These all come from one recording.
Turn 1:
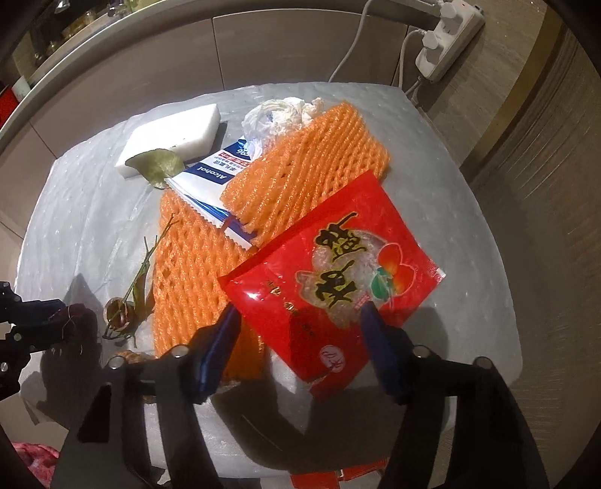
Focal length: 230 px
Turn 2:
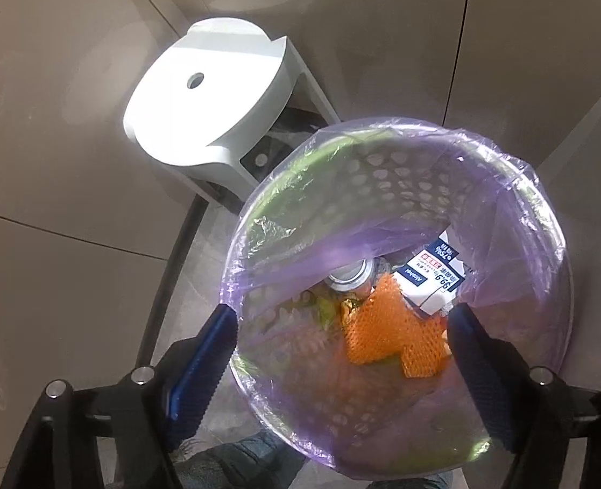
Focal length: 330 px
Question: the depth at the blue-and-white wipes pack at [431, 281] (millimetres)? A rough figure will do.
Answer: The depth is 355 millimetres.

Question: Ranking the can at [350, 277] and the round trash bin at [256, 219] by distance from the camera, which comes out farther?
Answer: That's the can.

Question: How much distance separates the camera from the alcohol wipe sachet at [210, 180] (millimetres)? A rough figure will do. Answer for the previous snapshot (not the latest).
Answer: Looks like 138 millimetres.

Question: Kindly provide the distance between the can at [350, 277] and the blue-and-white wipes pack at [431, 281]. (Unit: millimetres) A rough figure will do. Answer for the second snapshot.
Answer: roughly 95 millimetres

